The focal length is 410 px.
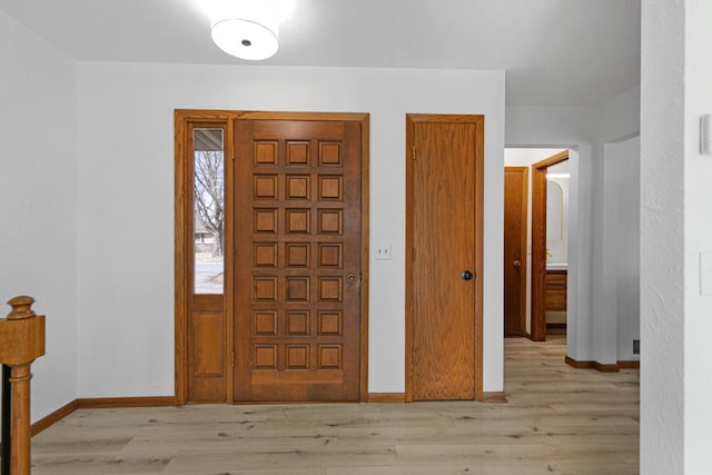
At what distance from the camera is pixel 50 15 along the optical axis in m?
2.26

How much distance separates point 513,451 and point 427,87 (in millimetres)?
2403

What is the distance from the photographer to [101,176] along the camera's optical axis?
9.31 feet

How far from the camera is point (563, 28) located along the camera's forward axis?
7.70 feet

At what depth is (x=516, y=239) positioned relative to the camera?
514cm

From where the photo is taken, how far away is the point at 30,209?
2.45m

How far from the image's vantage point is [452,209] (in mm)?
2957

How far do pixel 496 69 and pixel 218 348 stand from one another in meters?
2.83

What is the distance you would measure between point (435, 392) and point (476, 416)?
339mm

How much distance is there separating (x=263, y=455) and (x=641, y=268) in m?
2.02

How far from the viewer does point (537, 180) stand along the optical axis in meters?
4.91

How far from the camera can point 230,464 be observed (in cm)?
214

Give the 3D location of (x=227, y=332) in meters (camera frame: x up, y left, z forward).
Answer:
(-0.68, 0.92, 2.90)

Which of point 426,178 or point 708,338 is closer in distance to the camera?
point 708,338

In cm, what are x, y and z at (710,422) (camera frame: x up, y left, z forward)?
(-52, -99, 113)

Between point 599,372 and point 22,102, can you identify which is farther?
point 599,372

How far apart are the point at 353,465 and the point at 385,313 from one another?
1053mm

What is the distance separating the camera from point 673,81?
1.17m

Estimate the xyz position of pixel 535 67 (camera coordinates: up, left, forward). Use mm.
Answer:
(1207, -1274, 2883)

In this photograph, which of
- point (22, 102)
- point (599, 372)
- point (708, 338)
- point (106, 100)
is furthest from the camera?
point (599, 372)

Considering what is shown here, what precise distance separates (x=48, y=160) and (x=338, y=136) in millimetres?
1873

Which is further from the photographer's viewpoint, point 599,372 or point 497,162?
point 599,372

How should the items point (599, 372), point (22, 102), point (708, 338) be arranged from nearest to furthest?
point (708, 338) → point (22, 102) → point (599, 372)
